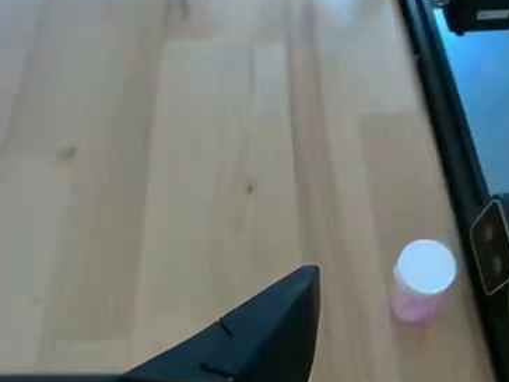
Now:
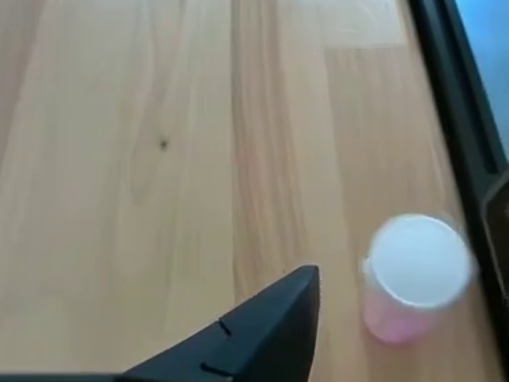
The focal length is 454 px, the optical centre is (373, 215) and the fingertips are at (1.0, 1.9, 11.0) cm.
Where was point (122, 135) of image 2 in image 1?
[220, 182]
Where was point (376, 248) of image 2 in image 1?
[400, 261]
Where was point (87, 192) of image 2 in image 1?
[200, 223]
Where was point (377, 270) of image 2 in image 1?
[402, 274]
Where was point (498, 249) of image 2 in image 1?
[480, 258]
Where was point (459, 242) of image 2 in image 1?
[450, 256]
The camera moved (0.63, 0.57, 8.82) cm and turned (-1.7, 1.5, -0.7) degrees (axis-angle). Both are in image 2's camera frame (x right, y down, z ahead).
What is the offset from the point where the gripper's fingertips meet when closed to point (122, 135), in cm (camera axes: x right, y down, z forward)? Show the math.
Match in image 1: (220, 182)
Lens distortion: small
Without the rotation = (220, 182) rotated by (1.7, -1.5, 0.7) degrees = (207, 166)
Shift in x = 207 - 122 = 85 px
Pixels from centre = 207 - 373 = -166 px
Depth = (focal length · move right - pixels from centre · move ahead) / shift = (454 · 0.63 - (-166) · 8.82) / 85 = (286.02 - (-1464.12)) / 85 = 1750.14 / 85 = 20.6 cm
Right of the camera = (x - centre x) · depth / focal length = (122 - 373) · 20.6 / 454 = -11.4 cm
Down from the camera = (y - centre y) · depth / focal length = (135 - 215) · 20.6 / 454 = -3.6 cm
From the fingertips = (right, down, depth) - fingertips = (-11.4, -3.6, 20.6) - (1.0, 1.9, 11.0) = (-12.4, -5.5, 9.6) cm
Between the fingers? no
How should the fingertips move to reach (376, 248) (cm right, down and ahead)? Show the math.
Match in image 1: (400, 261)
Lens distortion: small, but there's too little parallax to triangulate reliably
Estimated depth ≈ 12.5 cm
Right of the camera = (x - centre x) · depth / focal length = (376 - 373) · 12.5 / 454 = 0.1 cm
Down from the camera = (y - centre y) · depth / focal length = (248 - 215) · 12.5 / 454 = 0.9 cm
From the fingertips = (right, down, depth) - fingertips = (0.1, 0.9, 12.5) - (1.0, 1.9, 11.0) = (-0.9, -1.0, 1.5) cm
Between the fingers? no
